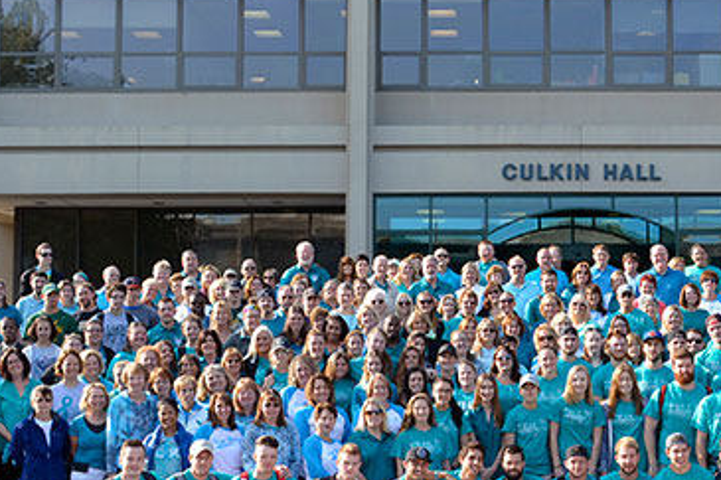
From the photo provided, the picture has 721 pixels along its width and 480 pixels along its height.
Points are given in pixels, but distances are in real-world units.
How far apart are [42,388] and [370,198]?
39.6ft

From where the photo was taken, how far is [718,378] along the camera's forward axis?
1094 cm

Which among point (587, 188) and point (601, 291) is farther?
point (587, 188)

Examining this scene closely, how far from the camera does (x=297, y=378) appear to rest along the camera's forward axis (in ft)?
36.1

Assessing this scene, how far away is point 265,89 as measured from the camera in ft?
75.5

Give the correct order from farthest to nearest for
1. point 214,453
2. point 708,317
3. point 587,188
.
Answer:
point 587,188
point 708,317
point 214,453

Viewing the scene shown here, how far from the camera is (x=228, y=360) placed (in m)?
11.4

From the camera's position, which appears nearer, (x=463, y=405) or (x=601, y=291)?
(x=463, y=405)

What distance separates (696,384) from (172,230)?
1615cm

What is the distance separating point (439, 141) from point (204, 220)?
5.70 meters

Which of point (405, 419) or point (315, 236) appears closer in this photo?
point (405, 419)

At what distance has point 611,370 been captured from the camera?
36.2 feet

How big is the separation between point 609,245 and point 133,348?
39.2ft

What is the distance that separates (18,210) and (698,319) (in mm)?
16553

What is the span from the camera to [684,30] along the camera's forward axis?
22.6m

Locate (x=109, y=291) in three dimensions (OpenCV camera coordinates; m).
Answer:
(-2.81, 0.58, 13.81)

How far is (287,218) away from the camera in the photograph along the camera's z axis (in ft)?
81.6

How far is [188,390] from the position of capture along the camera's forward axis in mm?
10596

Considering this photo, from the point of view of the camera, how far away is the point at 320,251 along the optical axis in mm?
24588

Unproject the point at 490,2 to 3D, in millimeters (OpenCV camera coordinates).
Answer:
(2490, -4507, 22888)

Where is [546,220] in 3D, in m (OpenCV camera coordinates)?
(3.47, -0.37, 22.32)

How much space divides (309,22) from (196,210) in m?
4.67

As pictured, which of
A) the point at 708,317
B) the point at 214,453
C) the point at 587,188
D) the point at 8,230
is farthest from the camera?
the point at 8,230
